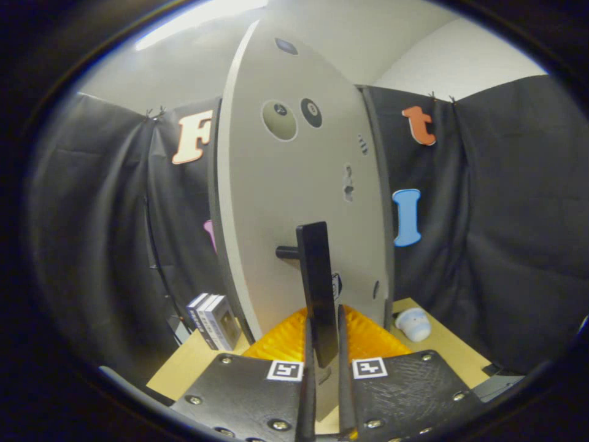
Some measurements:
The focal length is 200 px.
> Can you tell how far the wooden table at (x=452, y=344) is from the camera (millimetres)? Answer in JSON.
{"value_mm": 282}
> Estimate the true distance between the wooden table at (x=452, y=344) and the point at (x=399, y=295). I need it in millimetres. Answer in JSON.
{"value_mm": 620}
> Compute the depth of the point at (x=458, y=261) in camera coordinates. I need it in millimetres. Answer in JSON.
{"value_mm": 816}
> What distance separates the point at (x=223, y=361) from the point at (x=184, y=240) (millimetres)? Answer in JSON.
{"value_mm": 911}
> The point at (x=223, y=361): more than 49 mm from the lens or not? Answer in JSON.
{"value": true}
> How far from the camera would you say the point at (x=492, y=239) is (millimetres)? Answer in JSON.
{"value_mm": 603}
